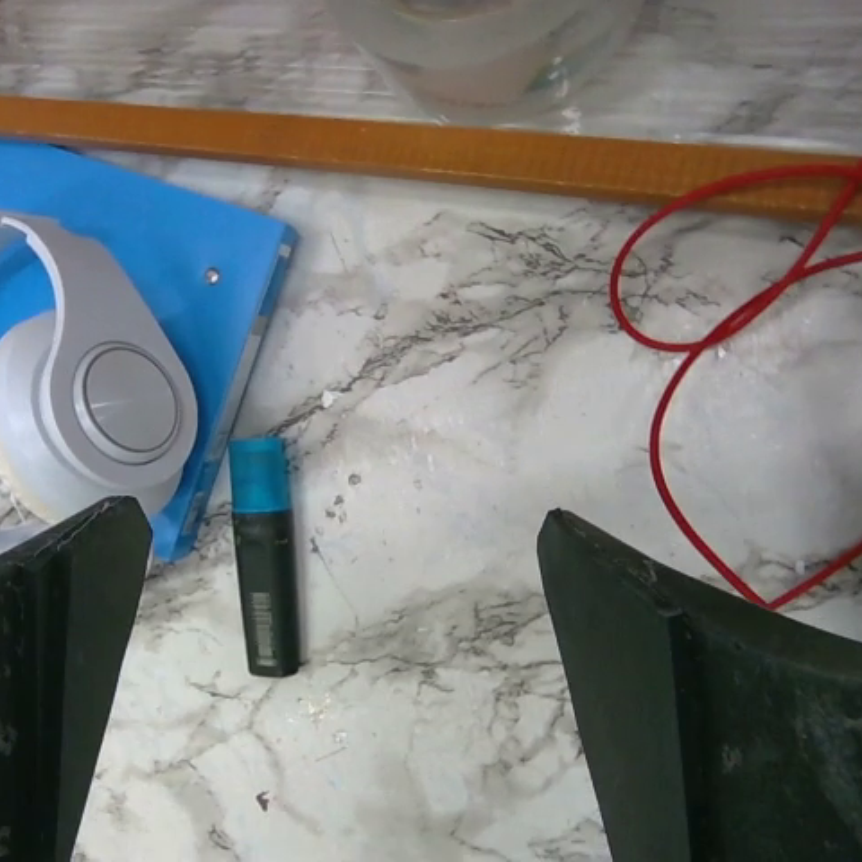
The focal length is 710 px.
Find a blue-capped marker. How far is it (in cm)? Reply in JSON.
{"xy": [257, 462], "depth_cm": 30.8}
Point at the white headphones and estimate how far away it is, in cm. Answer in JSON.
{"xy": [87, 395], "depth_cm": 25.5}
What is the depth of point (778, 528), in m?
0.25
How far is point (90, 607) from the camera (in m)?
0.12
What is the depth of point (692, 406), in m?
0.26
